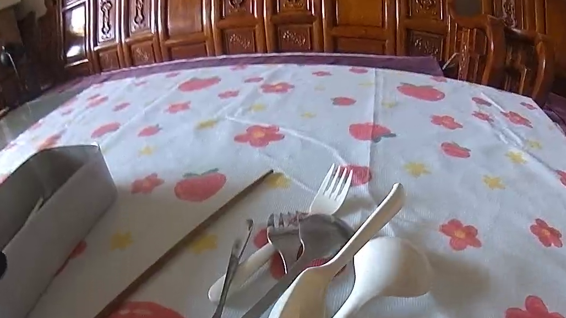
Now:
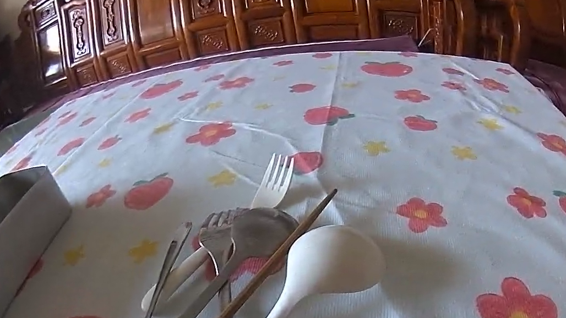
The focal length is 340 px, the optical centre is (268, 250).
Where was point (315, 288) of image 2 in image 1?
[382, 291]
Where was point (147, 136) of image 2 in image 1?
[192, 129]
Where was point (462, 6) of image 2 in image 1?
[493, 38]
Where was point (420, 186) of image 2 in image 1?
[458, 209]
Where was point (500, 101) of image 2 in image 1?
[524, 136]
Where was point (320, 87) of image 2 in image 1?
[360, 102]
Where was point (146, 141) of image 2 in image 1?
[191, 134]
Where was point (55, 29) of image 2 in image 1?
[82, 10]
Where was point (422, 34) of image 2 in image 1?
[446, 57]
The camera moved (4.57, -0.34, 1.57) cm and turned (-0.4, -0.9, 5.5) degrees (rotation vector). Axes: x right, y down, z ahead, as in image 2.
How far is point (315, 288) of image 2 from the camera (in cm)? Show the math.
In image 1: (382, 291)
Lens distortion: too large to triangulate
Estimated depth ~ 16.8 cm
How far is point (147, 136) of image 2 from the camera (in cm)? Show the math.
In image 1: (192, 129)
Lens distortion: too large to triangulate
Estimated depth ~ 39.1 cm
